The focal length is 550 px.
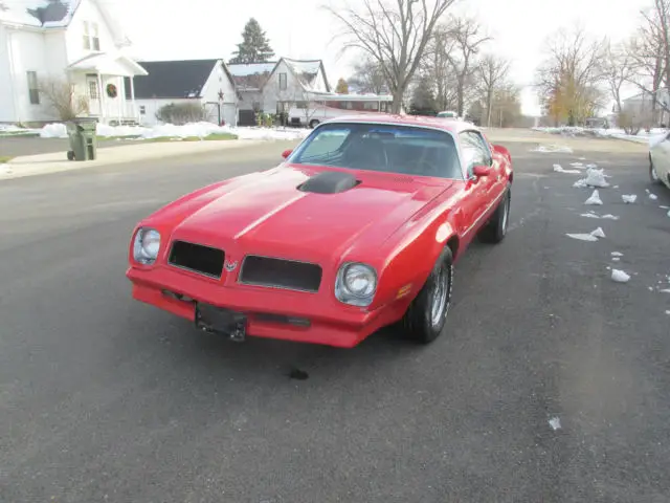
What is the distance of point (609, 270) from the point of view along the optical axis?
5441mm

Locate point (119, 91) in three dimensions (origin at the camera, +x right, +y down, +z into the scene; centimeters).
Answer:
(-1402, -1041, 3597)

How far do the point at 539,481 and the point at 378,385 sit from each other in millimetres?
1034

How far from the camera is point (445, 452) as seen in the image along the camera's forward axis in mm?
2574

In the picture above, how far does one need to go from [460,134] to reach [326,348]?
8.29 feet

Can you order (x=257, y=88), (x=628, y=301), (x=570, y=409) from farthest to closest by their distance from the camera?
1. (x=257, y=88)
2. (x=628, y=301)
3. (x=570, y=409)

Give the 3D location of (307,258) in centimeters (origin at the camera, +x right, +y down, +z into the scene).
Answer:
(-15, 4, 299)

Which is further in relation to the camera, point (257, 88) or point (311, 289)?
point (257, 88)

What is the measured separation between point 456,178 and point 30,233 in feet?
17.2

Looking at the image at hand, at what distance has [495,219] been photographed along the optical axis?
20.5ft

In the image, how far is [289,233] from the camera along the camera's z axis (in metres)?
3.18

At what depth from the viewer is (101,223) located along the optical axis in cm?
740

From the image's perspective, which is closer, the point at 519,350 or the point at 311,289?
the point at 311,289

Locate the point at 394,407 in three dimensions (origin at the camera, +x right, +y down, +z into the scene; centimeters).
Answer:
(32, 83, 294)

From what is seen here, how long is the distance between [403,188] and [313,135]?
1.46 m

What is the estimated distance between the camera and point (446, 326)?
404 centimetres

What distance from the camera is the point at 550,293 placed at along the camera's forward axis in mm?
4766

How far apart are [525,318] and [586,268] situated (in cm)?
167

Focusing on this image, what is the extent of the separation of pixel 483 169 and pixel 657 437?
8.26 feet

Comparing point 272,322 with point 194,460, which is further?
point 272,322

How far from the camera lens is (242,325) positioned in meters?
3.01

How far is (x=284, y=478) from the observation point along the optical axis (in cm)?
237

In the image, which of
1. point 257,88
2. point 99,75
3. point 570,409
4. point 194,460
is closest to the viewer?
point 194,460
